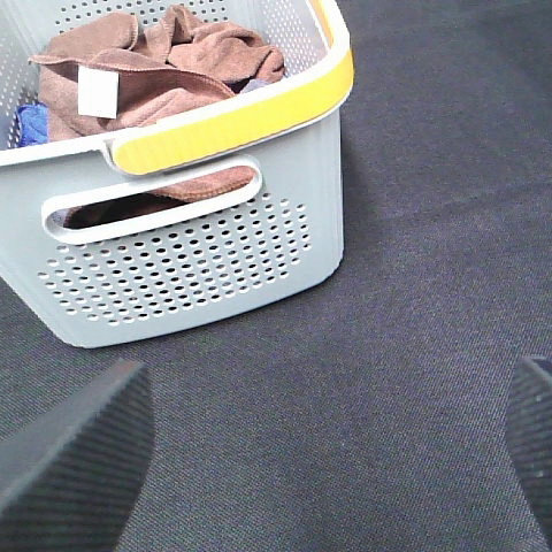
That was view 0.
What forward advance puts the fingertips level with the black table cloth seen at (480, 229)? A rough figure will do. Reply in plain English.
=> About 35 cm, forward only.
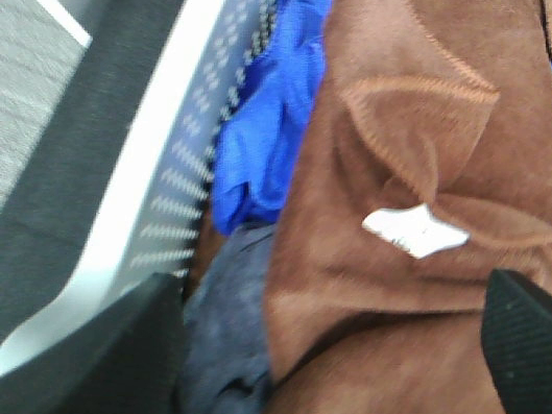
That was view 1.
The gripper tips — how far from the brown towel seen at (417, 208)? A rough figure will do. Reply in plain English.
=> About 7 cm from the brown towel seen at (417, 208).
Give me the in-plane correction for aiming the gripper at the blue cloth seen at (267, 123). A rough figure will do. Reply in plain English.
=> Needs 3 cm to the left and 1 cm up to point at the blue cloth seen at (267, 123).
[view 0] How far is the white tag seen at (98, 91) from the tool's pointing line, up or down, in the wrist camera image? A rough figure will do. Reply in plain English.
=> Around 3 cm up, I think.
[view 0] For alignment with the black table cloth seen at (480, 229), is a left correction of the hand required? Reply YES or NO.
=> NO
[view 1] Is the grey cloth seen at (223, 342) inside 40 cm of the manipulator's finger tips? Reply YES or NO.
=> YES
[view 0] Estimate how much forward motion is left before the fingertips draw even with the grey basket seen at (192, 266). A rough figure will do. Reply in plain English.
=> 24 cm from the fingertips.
